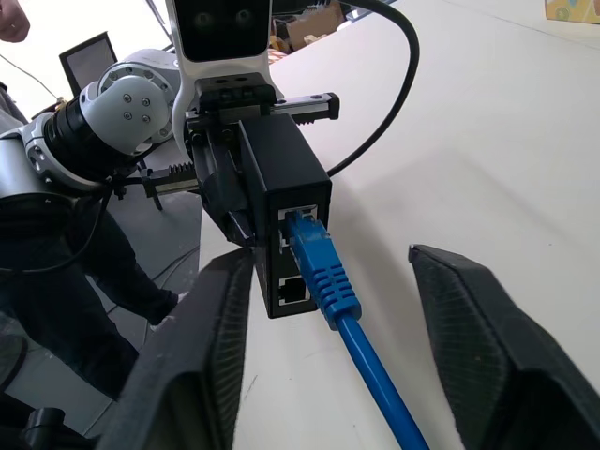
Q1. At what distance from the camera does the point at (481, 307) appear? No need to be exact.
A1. 68 millimetres

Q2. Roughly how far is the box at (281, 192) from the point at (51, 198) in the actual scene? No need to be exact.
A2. 237 millimetres

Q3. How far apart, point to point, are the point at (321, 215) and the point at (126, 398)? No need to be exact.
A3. 78 millimetres

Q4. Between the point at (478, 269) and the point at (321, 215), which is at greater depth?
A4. The point at (321, 215)

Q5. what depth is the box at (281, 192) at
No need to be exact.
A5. 112 millimetres

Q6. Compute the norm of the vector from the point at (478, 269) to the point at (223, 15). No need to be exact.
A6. 148 millimetres

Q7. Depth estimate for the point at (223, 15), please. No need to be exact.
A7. 161 millimetres

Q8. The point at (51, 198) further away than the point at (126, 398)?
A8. Yes

